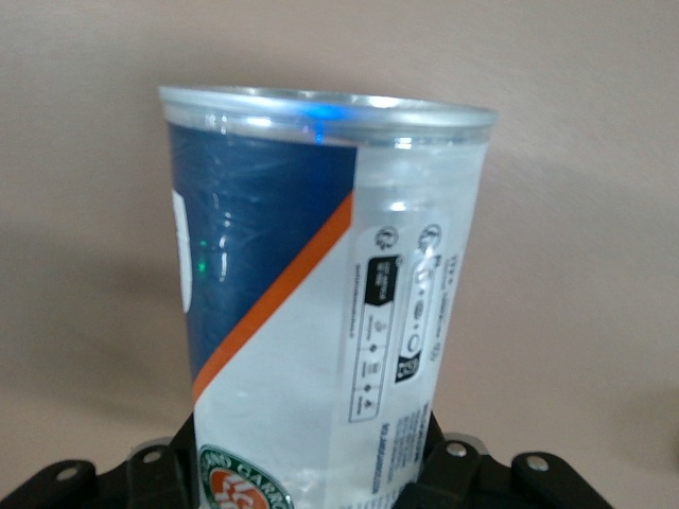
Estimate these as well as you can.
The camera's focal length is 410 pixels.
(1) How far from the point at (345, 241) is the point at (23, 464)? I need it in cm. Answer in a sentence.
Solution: The segment joining the point at (23, 464) and the point at (345, 241) has a length of 37.2 centimetres.
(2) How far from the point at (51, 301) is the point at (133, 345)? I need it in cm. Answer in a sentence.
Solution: The segment joining the point at (133, 345) and the point at (51, 301) has a length of 5.9 centimetres.
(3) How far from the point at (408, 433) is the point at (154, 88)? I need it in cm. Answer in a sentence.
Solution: The segment joining the point at (154, 88) and the point at (408, 433) has a length of 21.2 centimetres.
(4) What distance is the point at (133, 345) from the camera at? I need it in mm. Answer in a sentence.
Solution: The point at (133, 345) appears at a camera distance of 272 millimetres.
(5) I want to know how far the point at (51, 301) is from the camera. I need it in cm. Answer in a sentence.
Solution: Along the camera's viewing axis, the point at (51, 301) is 26.5 centimetres out.
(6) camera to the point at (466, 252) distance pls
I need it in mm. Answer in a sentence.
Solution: The distance from the camera to the point at (466, 252) is 237 millimetres.
